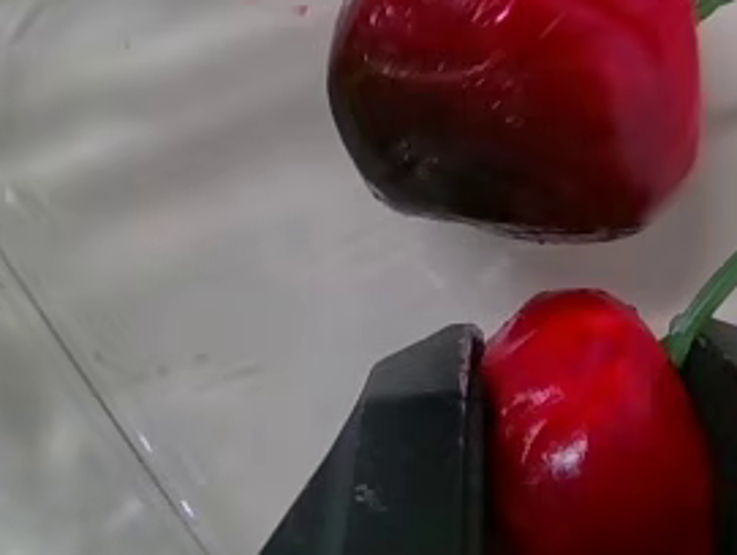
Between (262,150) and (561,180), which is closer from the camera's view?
(561,180)

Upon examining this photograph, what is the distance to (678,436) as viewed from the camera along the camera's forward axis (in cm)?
7.9

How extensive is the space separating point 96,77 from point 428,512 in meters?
0.074

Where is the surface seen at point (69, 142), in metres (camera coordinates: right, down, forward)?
(-0.033, -0.015, 0.125)

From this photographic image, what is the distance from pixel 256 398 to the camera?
125mm

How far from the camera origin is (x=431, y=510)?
6.8cm

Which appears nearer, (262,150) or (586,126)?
(586,126)

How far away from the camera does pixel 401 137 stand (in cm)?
8.7

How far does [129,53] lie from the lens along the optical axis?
12.2 centimetres

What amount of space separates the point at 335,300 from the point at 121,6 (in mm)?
40

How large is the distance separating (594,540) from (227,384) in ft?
0.194

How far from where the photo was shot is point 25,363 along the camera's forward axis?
5.03 inches

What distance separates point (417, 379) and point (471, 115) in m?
0.021

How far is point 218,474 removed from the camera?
0.126 metres

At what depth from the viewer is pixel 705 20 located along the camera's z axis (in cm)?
10.7

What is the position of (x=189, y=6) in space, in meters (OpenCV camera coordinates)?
(-0.020, -0.030, 0.121)

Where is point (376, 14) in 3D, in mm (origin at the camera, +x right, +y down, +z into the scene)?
(1, -21, 85)

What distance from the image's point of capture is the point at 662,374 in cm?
8.2

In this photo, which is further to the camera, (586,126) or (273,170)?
(273,170)
